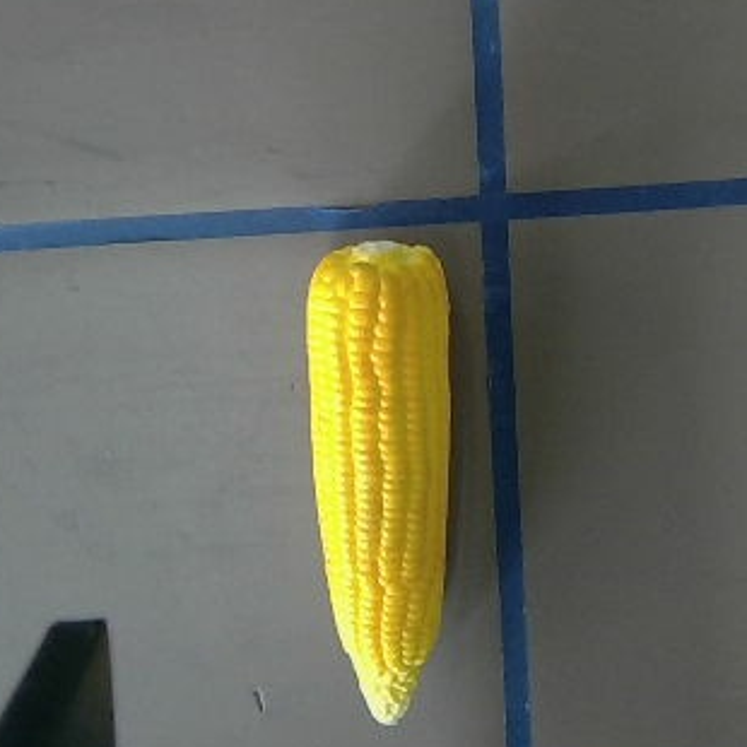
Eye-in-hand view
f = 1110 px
Query: I'm about to grab the corn at pixel (379, 328). How wide is it, in cm?
Result: 4.6 cm
Query: Work out how far the corn at pixel (379, 328) is from the camera's viewpoint. (in cm)
Result: 36.9 cm
